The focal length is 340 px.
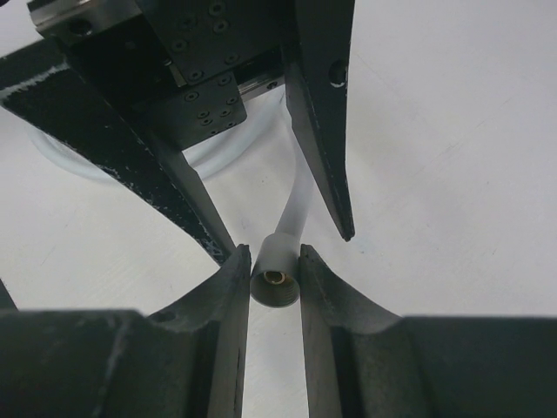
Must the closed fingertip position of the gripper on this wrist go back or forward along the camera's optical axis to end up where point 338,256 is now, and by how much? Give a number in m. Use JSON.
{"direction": "forward", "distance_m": 0.180}

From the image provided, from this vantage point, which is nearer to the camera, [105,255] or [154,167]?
[154,167]

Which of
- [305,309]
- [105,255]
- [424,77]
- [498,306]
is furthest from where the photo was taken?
[424,77]

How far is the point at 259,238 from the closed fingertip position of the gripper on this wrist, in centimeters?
18.8

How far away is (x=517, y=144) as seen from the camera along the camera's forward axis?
34.7 cm

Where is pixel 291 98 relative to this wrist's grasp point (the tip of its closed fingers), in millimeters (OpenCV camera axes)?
(7, -70, 5)

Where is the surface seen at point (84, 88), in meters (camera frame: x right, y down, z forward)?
(-0.056, -0.036, 0.096)

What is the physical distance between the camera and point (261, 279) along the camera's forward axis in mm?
154

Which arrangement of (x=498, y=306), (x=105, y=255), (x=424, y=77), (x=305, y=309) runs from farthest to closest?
(x=424, y=77), (x=105, y=255), (x=498, y=306), (x=305, y=309)

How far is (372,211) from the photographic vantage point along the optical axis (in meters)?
0.34

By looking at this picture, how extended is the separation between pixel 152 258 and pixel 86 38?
0.26 m

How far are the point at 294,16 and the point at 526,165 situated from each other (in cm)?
34.0

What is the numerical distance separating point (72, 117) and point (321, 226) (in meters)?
0.26

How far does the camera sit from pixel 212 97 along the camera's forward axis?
152 mm

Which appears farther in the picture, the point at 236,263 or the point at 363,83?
the point at 363,83

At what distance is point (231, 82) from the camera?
14.9cm

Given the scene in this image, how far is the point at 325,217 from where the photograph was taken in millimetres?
339

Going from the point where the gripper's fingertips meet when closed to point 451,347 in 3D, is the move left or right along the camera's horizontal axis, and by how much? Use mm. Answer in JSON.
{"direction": "right", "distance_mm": 18}

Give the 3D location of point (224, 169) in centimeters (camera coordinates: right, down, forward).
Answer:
(-5.7, -4.6, 35.6)

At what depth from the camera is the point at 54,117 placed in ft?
0.32

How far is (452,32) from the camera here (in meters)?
0.38

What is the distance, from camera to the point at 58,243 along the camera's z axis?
1.143 ft

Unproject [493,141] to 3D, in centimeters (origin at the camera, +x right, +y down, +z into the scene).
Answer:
(22.2, -7.5, 34.8)

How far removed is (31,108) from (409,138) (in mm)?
335

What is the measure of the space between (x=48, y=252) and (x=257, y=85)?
0.31 m

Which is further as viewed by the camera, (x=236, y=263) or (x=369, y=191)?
(x=369, y=191)

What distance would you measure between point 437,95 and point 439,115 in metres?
0.02
